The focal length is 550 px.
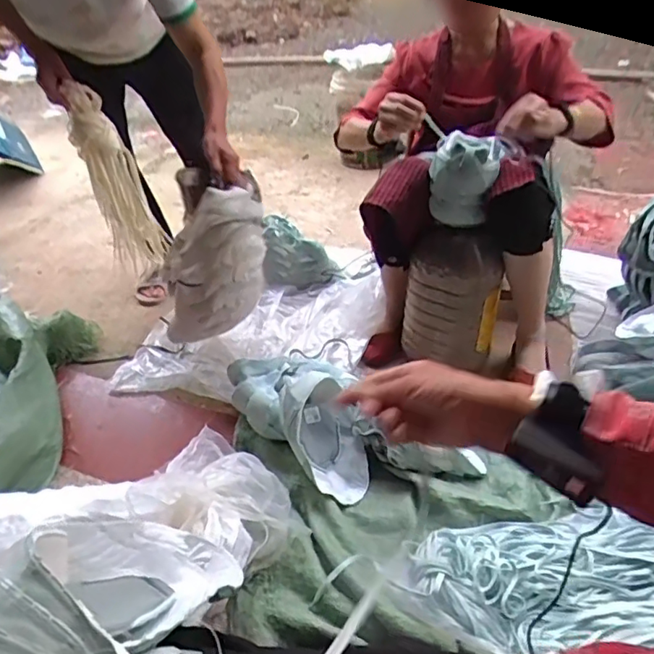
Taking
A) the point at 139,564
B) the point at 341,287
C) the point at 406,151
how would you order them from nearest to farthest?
the point at 139,564 < the point at 406,151 < the point at 341,287

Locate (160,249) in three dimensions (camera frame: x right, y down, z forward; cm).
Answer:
(-50.1, -23.1, 164.1)

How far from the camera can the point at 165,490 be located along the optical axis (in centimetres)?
74.4

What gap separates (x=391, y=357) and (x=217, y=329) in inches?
16.07

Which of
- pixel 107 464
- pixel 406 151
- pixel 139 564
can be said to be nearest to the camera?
pixel 139 564

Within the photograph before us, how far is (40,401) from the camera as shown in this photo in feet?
3.54

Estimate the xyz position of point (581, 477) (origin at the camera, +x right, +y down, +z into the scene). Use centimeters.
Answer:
(18.5, 10.9, 39.7)

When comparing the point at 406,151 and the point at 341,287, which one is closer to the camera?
the point at 406,151

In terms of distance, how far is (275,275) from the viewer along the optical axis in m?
1.59

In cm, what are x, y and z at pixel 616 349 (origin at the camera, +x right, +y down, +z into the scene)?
(62.1, 4.9, 117.4)

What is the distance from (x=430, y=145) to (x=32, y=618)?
46.88 inches

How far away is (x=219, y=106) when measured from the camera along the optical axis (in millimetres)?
1209

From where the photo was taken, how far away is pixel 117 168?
59.10 inches

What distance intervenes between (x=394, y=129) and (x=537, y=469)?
3.260ft

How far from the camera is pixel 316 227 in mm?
2023

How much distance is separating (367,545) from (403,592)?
0.13 metres

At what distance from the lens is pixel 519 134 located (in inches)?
43.88

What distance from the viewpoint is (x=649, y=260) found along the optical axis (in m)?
1.33

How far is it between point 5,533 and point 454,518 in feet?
2.17

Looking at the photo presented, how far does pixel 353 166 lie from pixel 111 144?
1.48 m

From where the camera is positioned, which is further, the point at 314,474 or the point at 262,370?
the point at 262,370

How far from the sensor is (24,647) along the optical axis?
36.2 centimetres

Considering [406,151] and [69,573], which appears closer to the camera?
[69,573]
